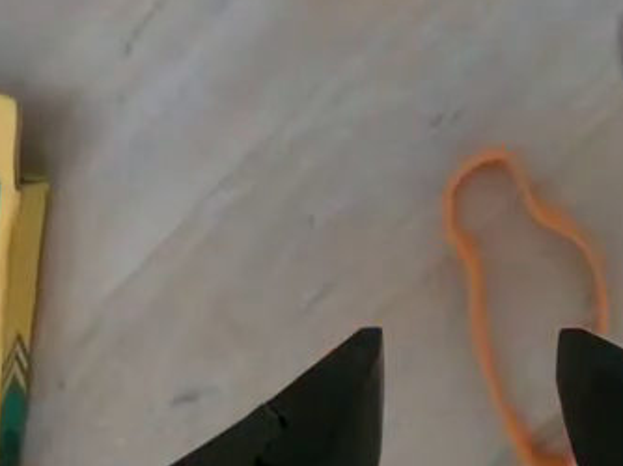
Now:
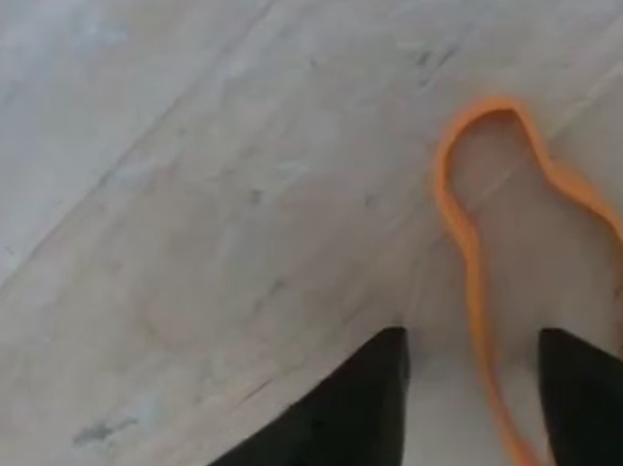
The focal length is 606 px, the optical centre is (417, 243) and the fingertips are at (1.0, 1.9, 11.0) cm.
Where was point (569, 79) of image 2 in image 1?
[549, 135]
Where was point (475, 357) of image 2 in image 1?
[475, 349]
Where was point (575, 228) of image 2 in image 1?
[553, 249]
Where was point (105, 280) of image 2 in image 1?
[196, 281]
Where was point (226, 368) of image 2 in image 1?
[285, 351]
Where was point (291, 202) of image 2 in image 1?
[339, 224]
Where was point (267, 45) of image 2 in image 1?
[321, 111]
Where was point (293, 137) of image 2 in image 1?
[340, 177]
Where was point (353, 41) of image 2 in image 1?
[385, 108]
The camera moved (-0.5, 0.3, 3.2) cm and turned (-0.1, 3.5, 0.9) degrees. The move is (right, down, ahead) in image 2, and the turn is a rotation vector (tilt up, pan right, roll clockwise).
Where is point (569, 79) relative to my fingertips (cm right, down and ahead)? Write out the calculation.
Match in image 1: (549, 135)
Lens distortion: small
Corrected for the turn = (549, 135) rotated by (0.1, -3.5, -0.9) degrees = (509, 133)
Disparity in x = 509 - 569 = -60 px
Pixels from centre = 509 - 417 = 92 px
Depth = (focal length * move right - pixels from centre * move ahead) / disparity = (606 * (-0.5) - 92 * 3.2) / (-60) = (-303 - 294.4) / (-60) = -597.4 / (-60) = 10.0 cm
Right of the camera = (x - centre x) * depth / focal length = (569 - 417) * 10.0 / 606 = 2.5 cm
Down from the camera = (y - centre y) * depth / focal length = (79 - 243) * 10.0 / 606 = -2.7 cm
From the fingertips = (right, down, depth) - fingertips = (2.5, -2.7, 10.0) - (1.0, 1.9, 11.0) = (1.5, -4.6, -1.0) cm
Between the fingers? no
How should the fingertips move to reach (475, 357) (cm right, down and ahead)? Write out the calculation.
Match in image 1: (475, 349)
Lens distortion: small
Corrected for the turn = (475, 349) rotated by (0.1, -3.5, -0.9) degrees = (439, 347)
Disparity in x = 439 - 475 = -36 px
Pixels from centre = 439 - 417 = 22 px
Depth = (focal length * move right - pixels from centre * move ahead) / disparity = (606 * (-0.5) - 22 * 3.2) / (-36) = (-303 - 70.4) / (-36) = -373.4 / (-36) = 10.4 cm
Right of the camera = (x - centre x) * depth / focal length = (475 - 417) * 10.4 / 606 = 1.0 cm
Down from the camera = (y - centre y) * depth / focal length = (357 - 243) * 10.4 / 606 = 2.0 cm
From the fingertips = (right, down, depth) - fingertips = (1.0, 2.0, 10.4) - (1.0, 1.9, 11.0) = (0.0, 0.1, -0.6) cm
Between the fingers? yes
